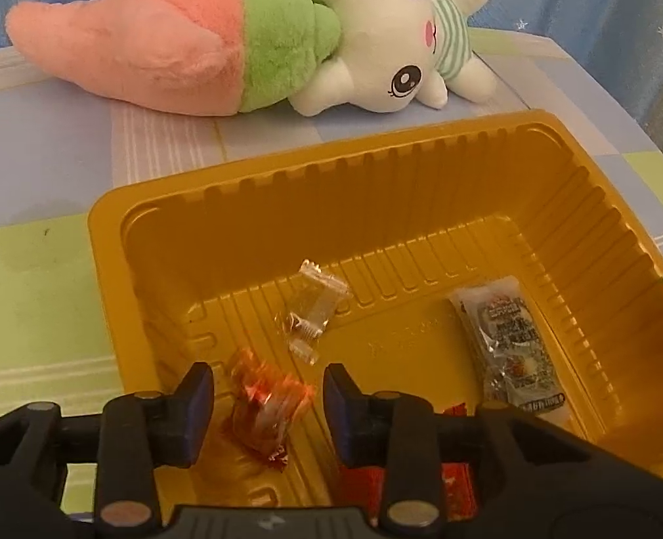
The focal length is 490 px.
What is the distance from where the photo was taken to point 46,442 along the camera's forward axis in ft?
0.24

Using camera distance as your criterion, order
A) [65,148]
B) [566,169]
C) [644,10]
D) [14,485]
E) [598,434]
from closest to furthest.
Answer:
1. [14,485]
2. [598,434]
3. [566,169]
4. [65,148]
5. [644,10]

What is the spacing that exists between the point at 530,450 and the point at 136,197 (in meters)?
0.17

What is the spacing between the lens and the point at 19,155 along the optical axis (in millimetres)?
290

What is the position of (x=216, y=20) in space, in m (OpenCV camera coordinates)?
(-0.064, -0.145, 0.252)

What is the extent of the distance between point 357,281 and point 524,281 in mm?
108

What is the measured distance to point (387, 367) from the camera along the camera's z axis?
0.24 meters

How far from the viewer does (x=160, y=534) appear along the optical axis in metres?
0.06

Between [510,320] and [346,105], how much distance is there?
0.21 metres

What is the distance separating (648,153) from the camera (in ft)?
1.41

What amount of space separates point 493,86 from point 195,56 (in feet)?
0.93

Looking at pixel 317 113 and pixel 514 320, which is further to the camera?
pixel 317 113

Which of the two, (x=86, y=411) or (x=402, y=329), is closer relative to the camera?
(x=86, y=411)

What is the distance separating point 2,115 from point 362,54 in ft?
0.93

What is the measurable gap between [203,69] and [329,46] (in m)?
0.12

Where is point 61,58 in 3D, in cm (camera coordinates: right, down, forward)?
(-19.1, -15.3, 29.0)

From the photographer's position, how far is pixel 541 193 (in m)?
0.29

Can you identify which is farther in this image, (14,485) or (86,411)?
(86,411)

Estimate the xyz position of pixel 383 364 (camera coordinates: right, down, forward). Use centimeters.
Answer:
(2.6, 4.7, 24.3)

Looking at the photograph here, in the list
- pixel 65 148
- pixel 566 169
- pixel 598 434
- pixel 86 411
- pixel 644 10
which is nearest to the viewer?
pixel 86 411

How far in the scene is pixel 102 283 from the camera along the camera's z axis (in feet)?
0.55

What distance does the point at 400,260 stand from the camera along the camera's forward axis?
10.98 inches

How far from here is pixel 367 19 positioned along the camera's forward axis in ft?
1.01
